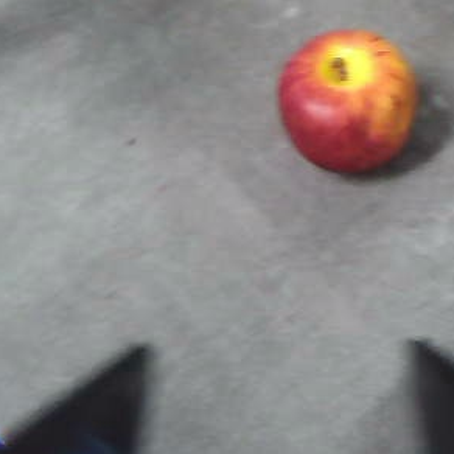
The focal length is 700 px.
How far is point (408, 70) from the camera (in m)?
0.357
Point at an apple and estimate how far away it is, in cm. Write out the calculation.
Position in the image: (347, 84)
Endpoints: (348, 30), (348, 171)
Size in the image = 171 - 30 = 141 px
Actual size ≈ 7.4 cm
Distance from the camera = focal length × actual size / size in the image = 700 × 7.4 / 141 = 36.7 cm
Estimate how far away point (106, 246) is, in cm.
39.9
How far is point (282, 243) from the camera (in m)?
0.380
